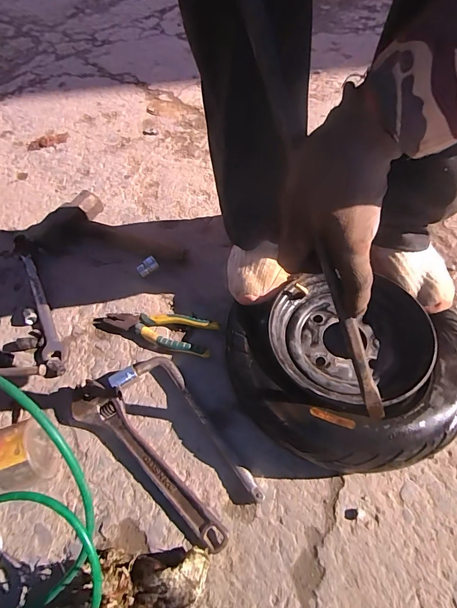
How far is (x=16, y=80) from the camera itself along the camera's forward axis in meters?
1.136

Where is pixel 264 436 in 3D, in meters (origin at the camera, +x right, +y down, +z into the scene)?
(0.049, 0.180, 0.495)

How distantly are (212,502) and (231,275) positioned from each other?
1.085 feet

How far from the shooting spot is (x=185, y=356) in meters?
0.564

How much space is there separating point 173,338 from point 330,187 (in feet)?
1.335

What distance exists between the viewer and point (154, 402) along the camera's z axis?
1.770 ft

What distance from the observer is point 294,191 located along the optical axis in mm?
263

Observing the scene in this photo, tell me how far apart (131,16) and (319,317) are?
1393 millimetres

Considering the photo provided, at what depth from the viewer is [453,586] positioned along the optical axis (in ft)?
1.308

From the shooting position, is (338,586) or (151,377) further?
(151,377)

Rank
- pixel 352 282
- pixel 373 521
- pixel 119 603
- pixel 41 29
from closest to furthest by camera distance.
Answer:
pixel 352 282
pixel 119 603
pixel 373 521
pixel 41 29

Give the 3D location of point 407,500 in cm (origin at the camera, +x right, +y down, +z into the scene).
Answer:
(21.9, 24.1, 44.7)

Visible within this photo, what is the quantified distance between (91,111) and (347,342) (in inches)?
38.54

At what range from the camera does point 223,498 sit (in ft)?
1.530

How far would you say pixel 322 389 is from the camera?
47.1cm

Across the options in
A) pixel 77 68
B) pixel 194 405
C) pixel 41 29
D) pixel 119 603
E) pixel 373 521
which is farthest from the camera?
pixel 41 29

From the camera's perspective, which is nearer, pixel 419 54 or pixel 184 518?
pixel 419 54

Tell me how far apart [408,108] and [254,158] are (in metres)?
0.247

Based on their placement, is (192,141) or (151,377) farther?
(192,141)

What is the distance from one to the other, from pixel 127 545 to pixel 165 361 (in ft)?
0.775

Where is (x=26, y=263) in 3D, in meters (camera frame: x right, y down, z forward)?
(-0.375, -0.075, 0.676)

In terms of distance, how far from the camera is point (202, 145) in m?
0.870

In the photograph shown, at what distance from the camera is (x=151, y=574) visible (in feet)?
1.264
